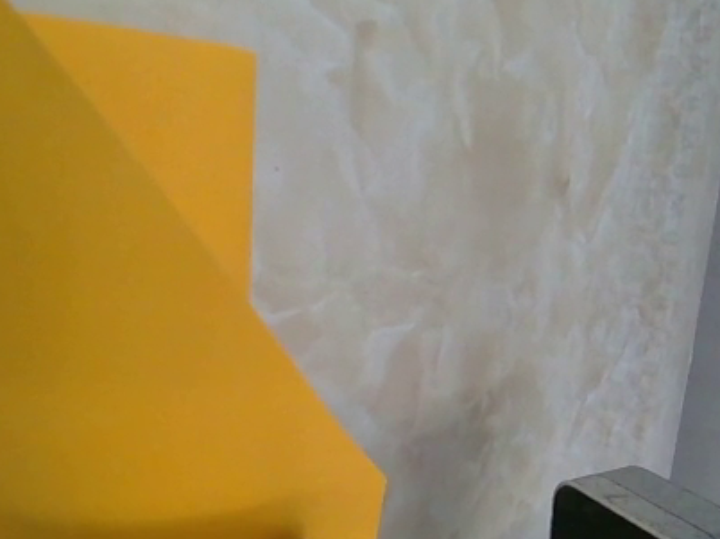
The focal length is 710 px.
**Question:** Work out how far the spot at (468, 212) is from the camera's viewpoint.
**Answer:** 19.1 centimetres from the camera.

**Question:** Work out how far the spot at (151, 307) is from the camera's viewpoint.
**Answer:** 6.8 centimetres from the camera.

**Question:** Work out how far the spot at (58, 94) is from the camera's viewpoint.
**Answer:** 6.0 centimetres from the camera.

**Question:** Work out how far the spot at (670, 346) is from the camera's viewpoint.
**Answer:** 48.7 centimetres from the camera.

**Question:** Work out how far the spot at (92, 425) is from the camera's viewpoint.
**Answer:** 6.6 centimetres from the camera.

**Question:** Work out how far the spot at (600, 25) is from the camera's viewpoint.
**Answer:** 26.7 centimetres from the camera.

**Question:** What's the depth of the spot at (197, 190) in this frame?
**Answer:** 10.2 centimetres, roughly.

